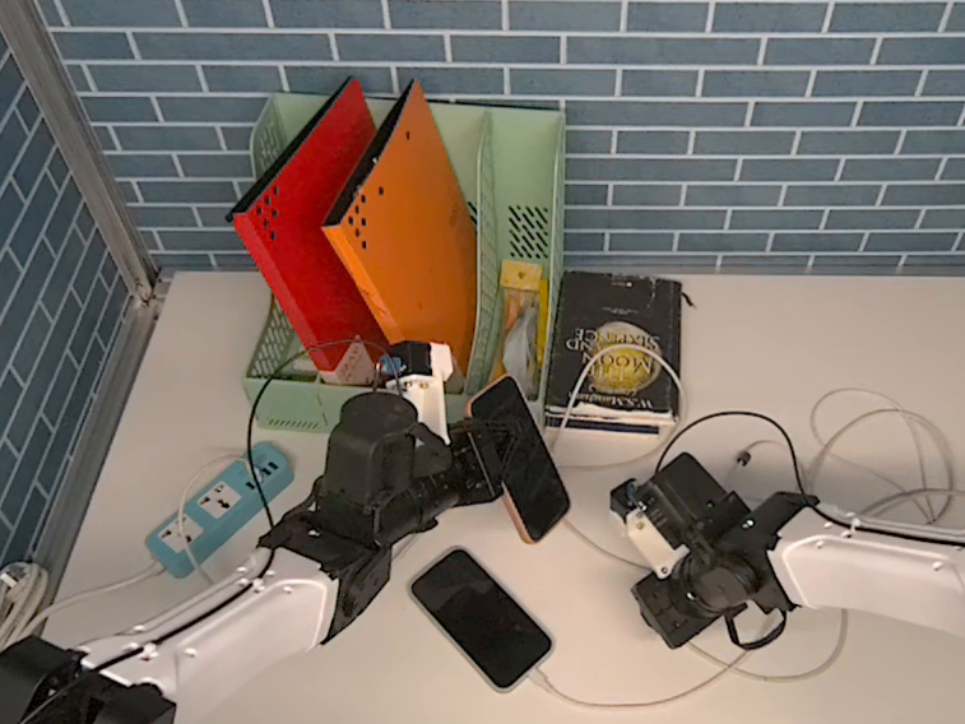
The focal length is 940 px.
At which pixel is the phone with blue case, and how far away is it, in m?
(500, 640), 0.913 m
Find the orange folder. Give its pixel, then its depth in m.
(393, 221), 0.886 m
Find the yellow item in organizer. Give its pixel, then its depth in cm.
(524, 351), 109.6 cm
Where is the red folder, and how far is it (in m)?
(283, 217), 0.887 m
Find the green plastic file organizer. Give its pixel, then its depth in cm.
(506, 166), 106.9 cm
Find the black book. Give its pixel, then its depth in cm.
(616, 367), 110.2 cm
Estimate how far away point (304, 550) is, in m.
0.647
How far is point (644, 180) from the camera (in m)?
1.155
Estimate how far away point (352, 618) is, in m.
0.668
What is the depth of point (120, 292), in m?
1.242
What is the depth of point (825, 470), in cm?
103.8
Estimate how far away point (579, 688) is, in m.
0.888
